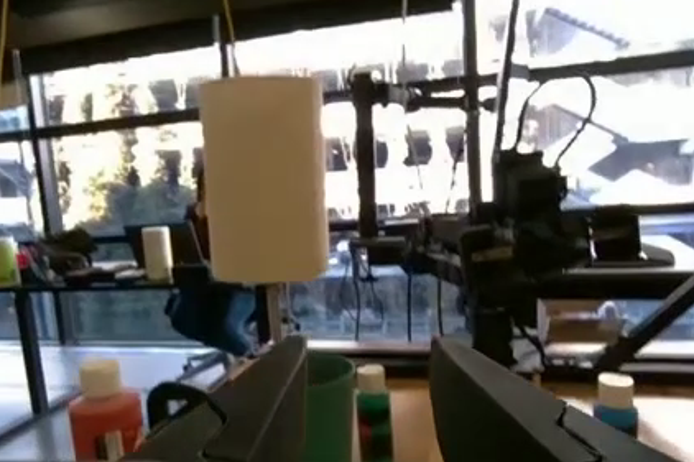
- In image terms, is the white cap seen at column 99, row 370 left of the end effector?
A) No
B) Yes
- B
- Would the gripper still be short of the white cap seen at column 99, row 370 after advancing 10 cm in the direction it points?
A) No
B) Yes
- B
